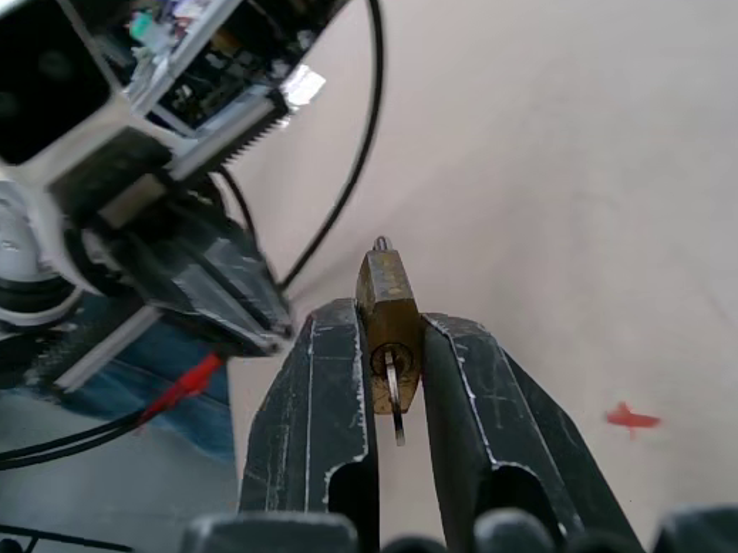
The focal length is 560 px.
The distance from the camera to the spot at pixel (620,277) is 19.5 cm.
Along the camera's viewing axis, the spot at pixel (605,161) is 23.1 cm out.
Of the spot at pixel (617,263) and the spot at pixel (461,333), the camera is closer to the spot at pixel (461,333).
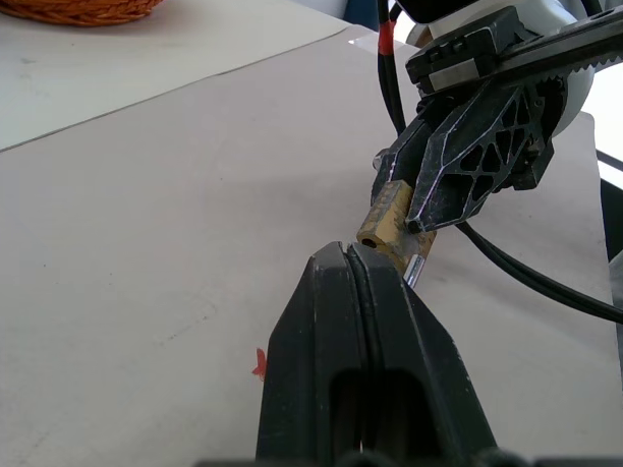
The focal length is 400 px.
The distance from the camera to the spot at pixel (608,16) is 11.0 cm.
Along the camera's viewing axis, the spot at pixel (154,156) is 27.1 cm out.
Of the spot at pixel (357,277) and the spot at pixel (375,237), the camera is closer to the spot at pixel (357,277).
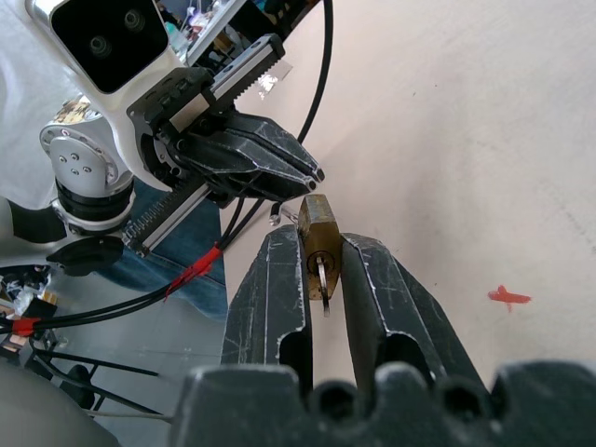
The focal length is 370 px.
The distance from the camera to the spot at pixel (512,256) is 16.5 cm.
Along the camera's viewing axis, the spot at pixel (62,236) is 31.1 cm out.
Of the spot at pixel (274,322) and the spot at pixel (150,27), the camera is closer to the spot at pixel (274,322).
